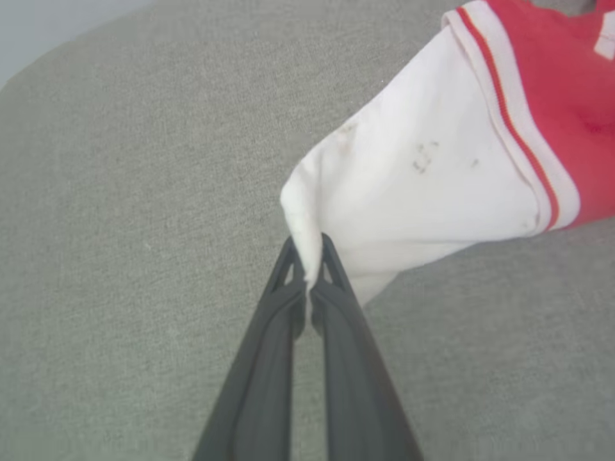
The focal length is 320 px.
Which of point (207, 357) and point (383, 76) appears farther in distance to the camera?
point (383, 76)

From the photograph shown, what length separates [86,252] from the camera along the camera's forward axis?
0.684 feet

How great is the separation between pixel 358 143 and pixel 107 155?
201mm

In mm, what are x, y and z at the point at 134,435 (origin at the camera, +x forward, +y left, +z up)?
(167, 91, -109)

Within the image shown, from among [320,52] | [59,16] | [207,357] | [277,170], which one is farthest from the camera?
[59,16]

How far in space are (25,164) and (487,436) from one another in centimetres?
36.8

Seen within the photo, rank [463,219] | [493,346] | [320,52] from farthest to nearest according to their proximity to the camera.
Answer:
[320,52] → [493,346] → [463,219]

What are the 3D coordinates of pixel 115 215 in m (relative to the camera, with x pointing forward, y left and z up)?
(0.212, 0.128, 0.010)

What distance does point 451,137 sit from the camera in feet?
0.392

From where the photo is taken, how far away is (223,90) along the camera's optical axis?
0.228 m

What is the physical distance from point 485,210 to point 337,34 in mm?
180

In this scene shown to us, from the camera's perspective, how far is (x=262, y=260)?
178mm

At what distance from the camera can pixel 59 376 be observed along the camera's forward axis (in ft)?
0.612

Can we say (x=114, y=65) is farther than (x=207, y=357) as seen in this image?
Yes

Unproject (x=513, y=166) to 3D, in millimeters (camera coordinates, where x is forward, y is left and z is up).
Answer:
(117, -81, 25)

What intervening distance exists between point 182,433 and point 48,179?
0.698 feet

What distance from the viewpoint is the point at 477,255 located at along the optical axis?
0.156 m

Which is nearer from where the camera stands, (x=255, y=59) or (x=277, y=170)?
(x=277, y=170)

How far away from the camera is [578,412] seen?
135mm

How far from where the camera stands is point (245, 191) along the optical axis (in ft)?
0.638

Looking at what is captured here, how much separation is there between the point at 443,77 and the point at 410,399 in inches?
5.68

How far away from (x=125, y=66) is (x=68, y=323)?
213mm

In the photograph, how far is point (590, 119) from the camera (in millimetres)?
114
